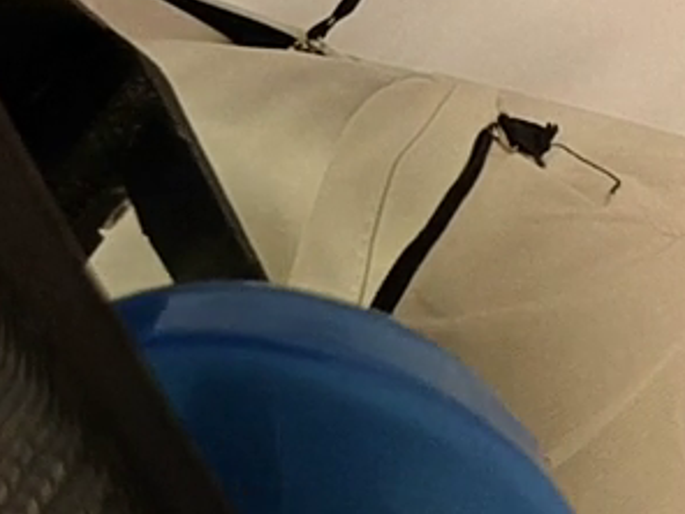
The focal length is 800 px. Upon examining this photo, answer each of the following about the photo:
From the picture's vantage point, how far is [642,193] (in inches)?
8.87

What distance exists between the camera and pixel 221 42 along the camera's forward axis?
11.86 inches

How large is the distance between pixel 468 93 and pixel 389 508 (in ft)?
0.592

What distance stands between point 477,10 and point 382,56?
7.1 centimetres

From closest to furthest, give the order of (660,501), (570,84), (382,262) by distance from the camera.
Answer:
(660,501) → (382,262) → (570,84)

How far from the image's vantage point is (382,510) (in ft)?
0.179

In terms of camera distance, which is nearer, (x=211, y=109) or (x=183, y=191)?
(x=183, y=191)

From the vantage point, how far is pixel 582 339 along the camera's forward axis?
0.554 ft

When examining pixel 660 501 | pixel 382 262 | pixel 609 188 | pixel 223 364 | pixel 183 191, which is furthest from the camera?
pixel 609 188

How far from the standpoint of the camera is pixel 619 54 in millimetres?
450

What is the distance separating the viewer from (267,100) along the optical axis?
0.245 meters

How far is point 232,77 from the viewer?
0.838 feet

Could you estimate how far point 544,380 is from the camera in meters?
0.161

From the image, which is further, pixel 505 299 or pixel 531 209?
pixel 531 209

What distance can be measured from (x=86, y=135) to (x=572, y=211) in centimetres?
13.6

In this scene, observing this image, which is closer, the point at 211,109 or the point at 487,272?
the point at 487,272

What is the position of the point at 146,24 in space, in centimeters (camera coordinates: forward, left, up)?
(28.5, 7.2, 8.8)

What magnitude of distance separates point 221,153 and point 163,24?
0.083 meters

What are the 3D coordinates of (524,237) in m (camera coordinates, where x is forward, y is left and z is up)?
(0.190, -0.044, 0.005)

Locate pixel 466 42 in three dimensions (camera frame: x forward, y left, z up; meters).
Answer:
(0.450, -0.072, 0.125)

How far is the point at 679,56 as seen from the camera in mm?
451

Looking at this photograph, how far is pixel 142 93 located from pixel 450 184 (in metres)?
0.104

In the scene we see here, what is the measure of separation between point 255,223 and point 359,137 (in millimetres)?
39
